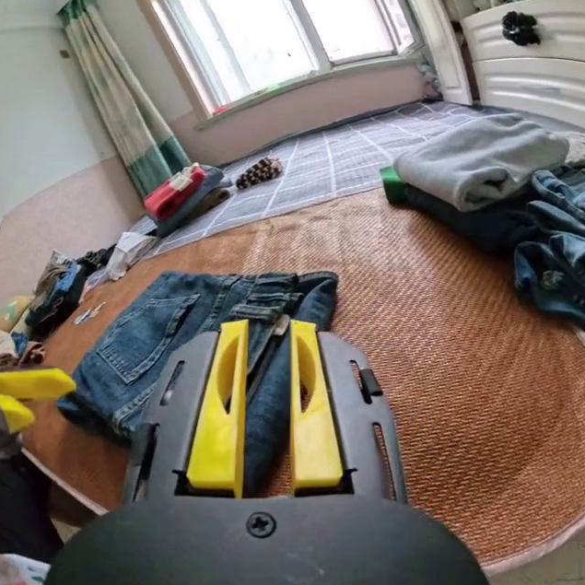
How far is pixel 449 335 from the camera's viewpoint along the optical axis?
0.888ft

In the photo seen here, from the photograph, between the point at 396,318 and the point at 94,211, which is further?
the point at 94,211

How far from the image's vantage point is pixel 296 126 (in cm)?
207.6

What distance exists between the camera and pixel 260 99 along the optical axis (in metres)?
1.957

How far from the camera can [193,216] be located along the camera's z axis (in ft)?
3.651

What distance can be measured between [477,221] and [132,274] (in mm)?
1047

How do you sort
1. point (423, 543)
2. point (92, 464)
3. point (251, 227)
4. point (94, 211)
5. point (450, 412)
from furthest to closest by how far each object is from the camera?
point (94, 211) > point (251, 227) > point (92, 464) > point (450, 412) > point (423, 543)

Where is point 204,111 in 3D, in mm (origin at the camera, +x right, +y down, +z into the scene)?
(-758, -1678, 2017)

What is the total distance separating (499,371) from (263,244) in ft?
1.822

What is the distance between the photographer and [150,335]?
0.393 m

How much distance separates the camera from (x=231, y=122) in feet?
6.822

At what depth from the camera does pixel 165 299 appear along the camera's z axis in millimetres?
465

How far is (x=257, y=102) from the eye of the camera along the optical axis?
1974 mm

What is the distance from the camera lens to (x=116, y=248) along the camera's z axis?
1074 millimetres

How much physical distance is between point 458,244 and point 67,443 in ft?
2.589

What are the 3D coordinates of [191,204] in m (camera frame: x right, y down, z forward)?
(-0.439, -0.401, 1.078)

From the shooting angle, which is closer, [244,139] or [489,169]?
[489,169]

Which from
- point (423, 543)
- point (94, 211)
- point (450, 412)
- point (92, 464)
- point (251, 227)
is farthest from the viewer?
point (94, 211)

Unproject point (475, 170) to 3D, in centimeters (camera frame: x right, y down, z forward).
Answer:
(26.8, -18.9, 31.5)

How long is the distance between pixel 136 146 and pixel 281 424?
105.05 inches

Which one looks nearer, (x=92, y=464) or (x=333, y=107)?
(x=92, y=464)

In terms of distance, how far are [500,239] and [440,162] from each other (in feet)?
0.564

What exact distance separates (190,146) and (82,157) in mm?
990
